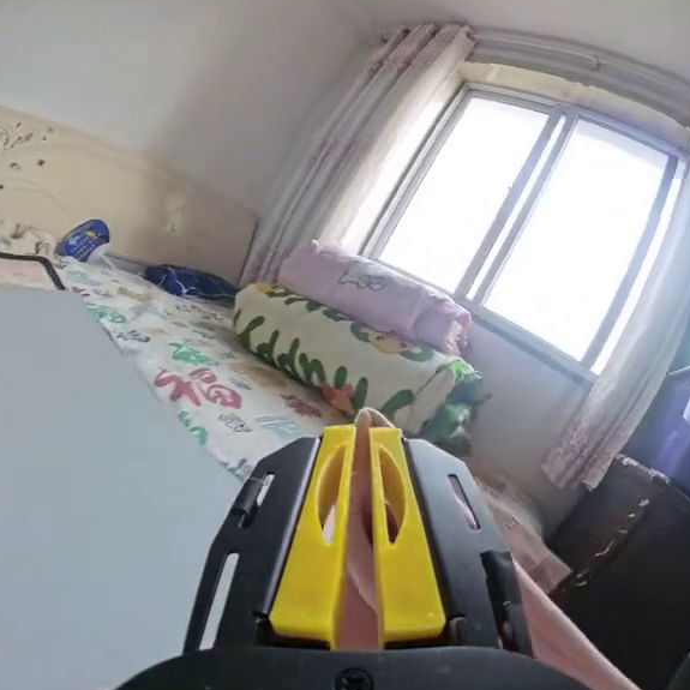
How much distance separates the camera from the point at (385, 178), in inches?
91.6in.

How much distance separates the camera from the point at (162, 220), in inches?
90.1in.

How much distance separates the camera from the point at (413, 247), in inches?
93.0in.

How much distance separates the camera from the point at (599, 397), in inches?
48.7in.

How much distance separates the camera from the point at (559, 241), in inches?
71.1in.

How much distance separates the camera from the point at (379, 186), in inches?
91.7in.

